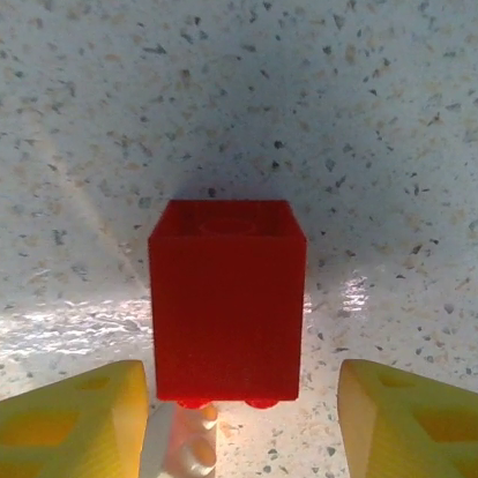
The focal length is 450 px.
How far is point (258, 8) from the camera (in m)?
0.107
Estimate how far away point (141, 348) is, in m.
0.131
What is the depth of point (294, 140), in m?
0.116
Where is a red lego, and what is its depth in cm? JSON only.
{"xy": [228, 260], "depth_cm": 9.0}
